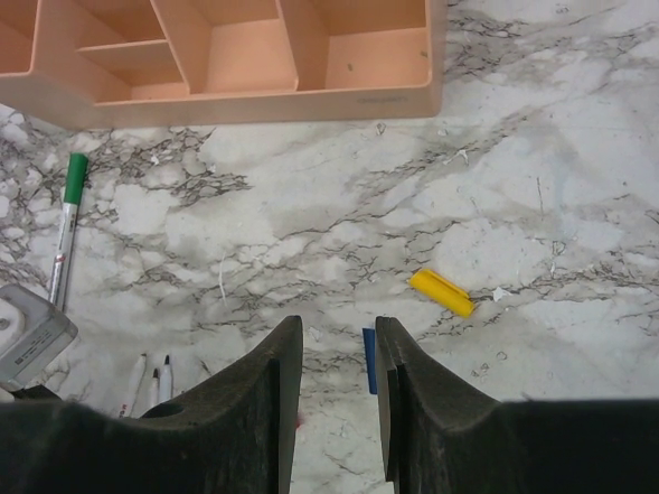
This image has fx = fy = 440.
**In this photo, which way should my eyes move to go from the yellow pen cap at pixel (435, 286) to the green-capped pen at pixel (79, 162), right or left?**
Left.

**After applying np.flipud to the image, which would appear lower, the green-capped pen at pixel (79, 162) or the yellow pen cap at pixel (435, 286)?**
The green-capped pen.

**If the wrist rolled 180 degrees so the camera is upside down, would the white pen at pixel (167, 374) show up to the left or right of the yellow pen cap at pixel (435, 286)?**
Right.

